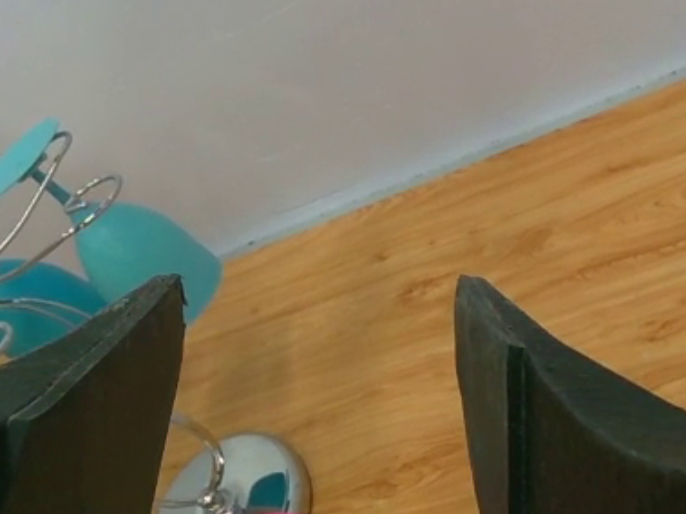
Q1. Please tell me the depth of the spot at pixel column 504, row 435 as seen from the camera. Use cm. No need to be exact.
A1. That's 10 centimetres.

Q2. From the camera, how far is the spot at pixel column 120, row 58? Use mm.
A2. Maybe 777 millimetres.

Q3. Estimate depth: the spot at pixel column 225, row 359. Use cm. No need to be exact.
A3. The spot at pixel column 225, row 359 sits about 81 centimetres away.

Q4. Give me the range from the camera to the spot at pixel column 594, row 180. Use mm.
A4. Estimated at 733 millimetres.

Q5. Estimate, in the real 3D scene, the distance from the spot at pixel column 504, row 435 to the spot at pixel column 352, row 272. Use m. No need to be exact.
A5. Roughly 0.71 metres.

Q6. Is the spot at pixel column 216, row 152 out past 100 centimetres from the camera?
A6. No

